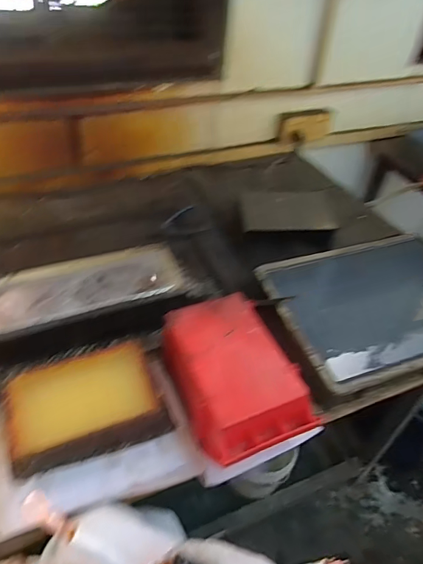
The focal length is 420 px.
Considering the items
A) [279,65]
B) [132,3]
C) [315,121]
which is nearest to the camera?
[132,3]

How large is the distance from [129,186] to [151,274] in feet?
1.438

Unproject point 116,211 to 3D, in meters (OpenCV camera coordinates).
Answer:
(-0.234, -0.174, 1.027)

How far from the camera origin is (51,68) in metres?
0.954

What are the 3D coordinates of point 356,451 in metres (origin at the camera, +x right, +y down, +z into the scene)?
(0.472, 0.548, 1.419)

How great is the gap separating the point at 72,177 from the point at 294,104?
674mm

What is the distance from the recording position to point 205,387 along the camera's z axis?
1.897 feet

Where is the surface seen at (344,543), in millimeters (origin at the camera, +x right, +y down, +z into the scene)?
(393, 770, 1306)

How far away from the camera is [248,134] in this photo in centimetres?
125.5

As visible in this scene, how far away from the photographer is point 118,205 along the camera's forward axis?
3.380 ft

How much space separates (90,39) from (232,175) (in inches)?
19.00

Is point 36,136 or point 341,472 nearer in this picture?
point 36,136

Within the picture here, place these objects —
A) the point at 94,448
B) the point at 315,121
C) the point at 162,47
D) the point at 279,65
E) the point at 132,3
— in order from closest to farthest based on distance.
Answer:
the point at 94,448 → the point at 132,3 → the point at 162,47 → the point at 279,65 → the point at 315,121

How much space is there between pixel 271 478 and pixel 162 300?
0.805 meters

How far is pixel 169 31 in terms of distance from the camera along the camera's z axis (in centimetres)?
99.3

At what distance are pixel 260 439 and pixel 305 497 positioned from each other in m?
0.903

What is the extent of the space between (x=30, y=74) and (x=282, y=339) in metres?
0.826

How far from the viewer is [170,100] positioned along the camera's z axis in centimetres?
113.4

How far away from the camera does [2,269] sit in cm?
88.3

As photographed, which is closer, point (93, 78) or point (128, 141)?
point (93, 78)

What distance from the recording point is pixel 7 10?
88.8 cm

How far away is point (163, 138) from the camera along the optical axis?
4.055 ft
